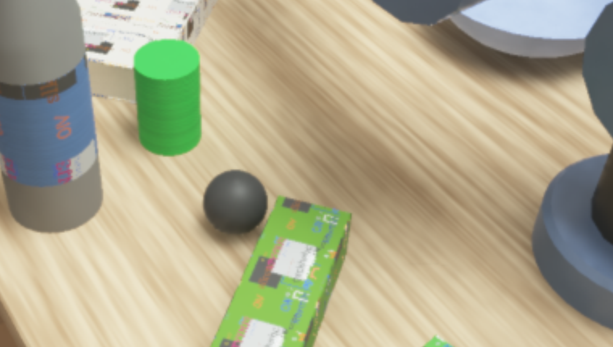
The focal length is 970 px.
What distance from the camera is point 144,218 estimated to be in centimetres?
59.2

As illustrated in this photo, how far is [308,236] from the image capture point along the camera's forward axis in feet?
1.769

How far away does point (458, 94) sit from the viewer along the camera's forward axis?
697 millimetres

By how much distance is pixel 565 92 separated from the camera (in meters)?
0.705

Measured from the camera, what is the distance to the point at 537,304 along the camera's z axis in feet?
1.850

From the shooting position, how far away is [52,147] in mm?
532

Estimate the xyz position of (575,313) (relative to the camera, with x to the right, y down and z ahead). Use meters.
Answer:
(0.148, 0.078, 0.561)

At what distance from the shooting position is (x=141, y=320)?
53.5 centimetres

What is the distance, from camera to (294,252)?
530 mm

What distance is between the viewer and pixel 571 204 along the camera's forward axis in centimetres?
57.4
